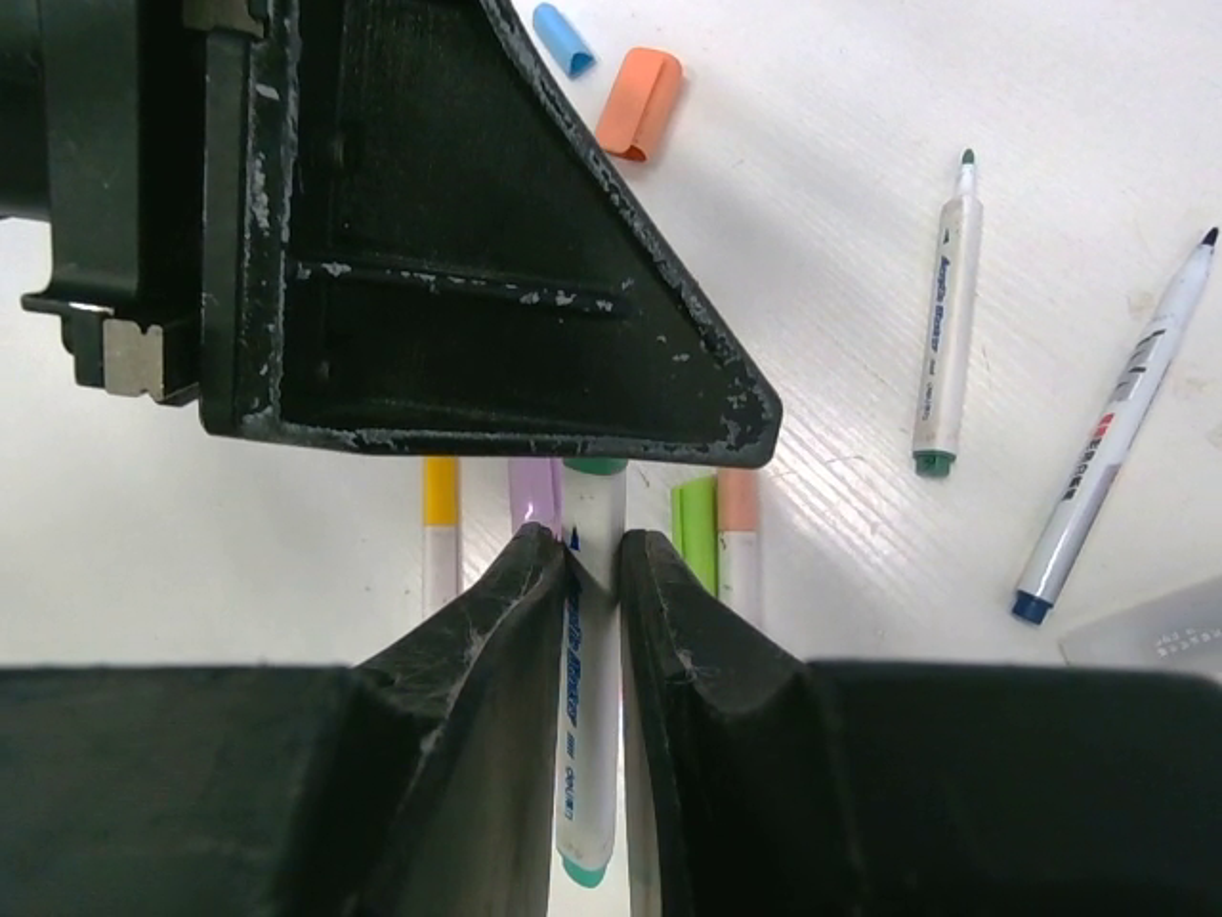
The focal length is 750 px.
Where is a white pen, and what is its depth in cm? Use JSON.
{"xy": [1054, 554], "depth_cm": 22.5}
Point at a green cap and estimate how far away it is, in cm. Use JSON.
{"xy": [694, 501], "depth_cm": 25.5}
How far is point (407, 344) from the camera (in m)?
0.109
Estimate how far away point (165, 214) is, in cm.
9.2
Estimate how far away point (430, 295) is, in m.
0.107
